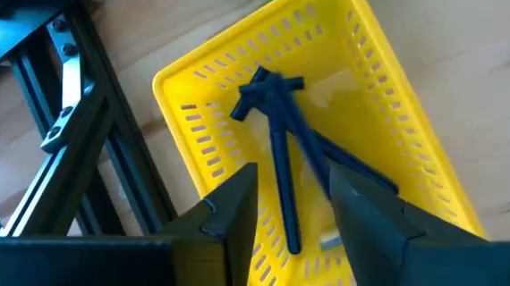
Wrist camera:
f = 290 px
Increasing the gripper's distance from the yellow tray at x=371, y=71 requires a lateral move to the left.
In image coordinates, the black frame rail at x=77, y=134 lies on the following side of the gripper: left.
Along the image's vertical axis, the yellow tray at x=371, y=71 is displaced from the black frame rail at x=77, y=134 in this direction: up.
